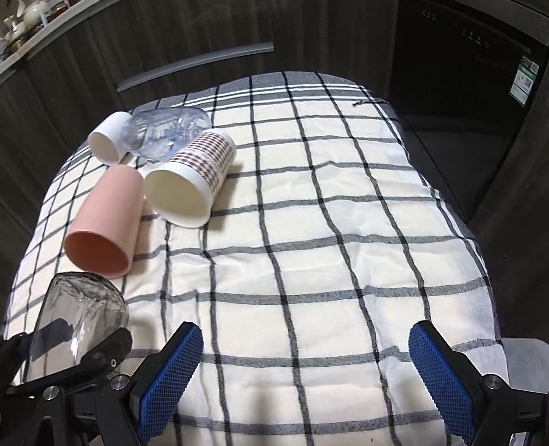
measured depth of the point at (x=472, y=169) (centimetres):
48.6
measured depth of the point at (x=315, y=302) (centimetres):
20.5
measured depth of the point at (x=196, y=38) (centimetres):
74.0
measured depth of the point at (x=206, y=109) (centimetres):
41.9
